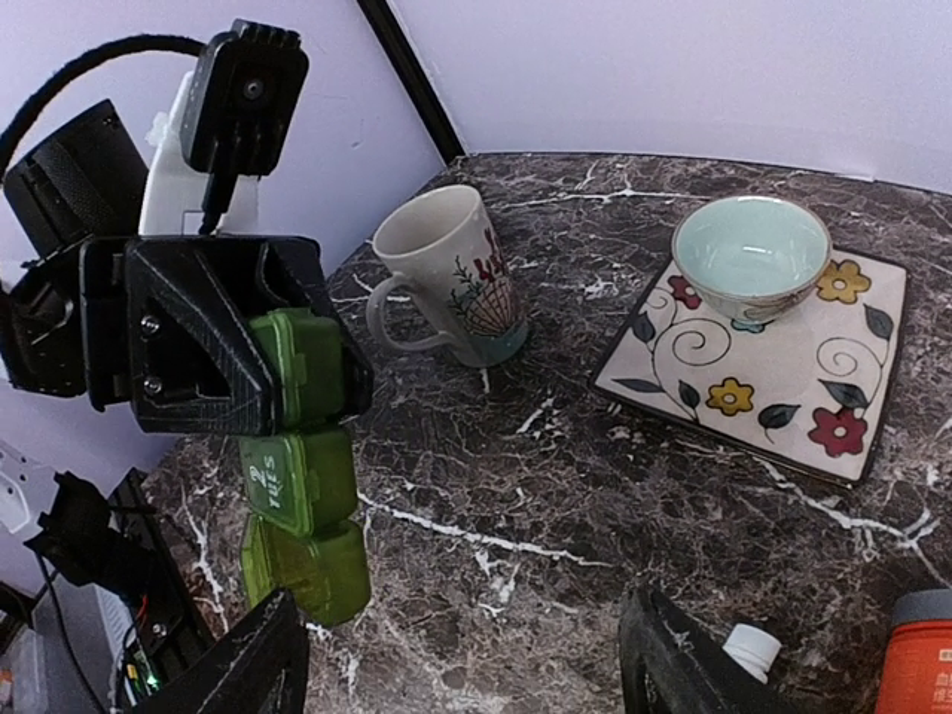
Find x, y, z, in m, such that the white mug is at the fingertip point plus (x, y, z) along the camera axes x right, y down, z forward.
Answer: -0.004, -0.112, 0.277
